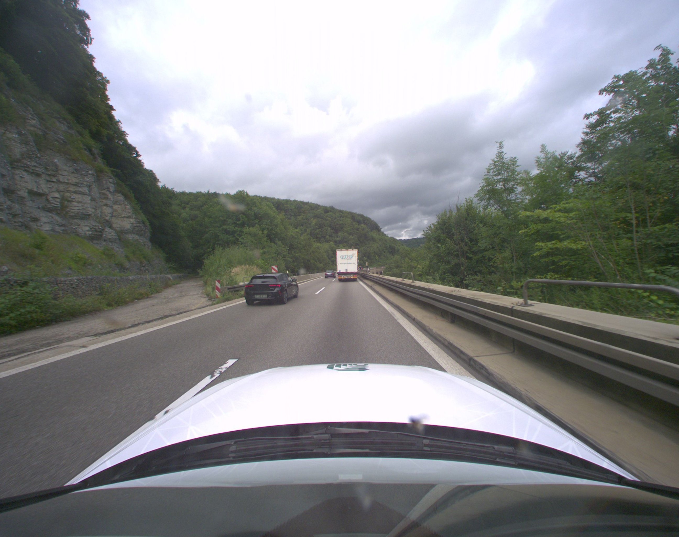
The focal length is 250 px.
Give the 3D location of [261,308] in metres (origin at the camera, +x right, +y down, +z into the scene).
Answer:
(-3.49, 1.74, 10.74)

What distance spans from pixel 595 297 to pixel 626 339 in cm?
725

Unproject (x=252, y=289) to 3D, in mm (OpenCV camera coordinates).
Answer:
(-3584, 883, 9944)

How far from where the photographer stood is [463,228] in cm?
1668

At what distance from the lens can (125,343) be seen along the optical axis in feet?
19.5

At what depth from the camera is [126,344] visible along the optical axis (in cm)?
583

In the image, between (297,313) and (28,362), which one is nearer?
(28,362)

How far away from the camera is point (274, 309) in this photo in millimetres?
10146

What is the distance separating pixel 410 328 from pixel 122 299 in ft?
52.4

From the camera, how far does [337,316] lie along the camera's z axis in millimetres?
8579

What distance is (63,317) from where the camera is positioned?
9768mm

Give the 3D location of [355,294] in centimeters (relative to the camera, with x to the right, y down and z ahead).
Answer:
(70, 169, 1572)

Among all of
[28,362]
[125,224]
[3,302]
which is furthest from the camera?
[125,224]

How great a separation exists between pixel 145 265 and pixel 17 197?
2530 centimetres

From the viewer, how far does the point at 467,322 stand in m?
5.44

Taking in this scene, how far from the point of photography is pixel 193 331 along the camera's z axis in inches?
274

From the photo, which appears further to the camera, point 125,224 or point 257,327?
point 125,224

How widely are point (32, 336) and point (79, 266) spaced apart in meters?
19.9

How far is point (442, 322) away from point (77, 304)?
41.3 ft

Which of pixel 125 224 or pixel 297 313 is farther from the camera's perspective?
pixel 125 224

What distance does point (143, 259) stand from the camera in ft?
146

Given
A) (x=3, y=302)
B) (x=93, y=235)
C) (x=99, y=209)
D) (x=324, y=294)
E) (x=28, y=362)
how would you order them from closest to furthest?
1. (x=28, y=362)
2. (x=3, y=302)
3. (x=324, y=294)
4. (x=93, y=235)
5. (x=99, y=209)

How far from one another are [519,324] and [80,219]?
4325 centimetres
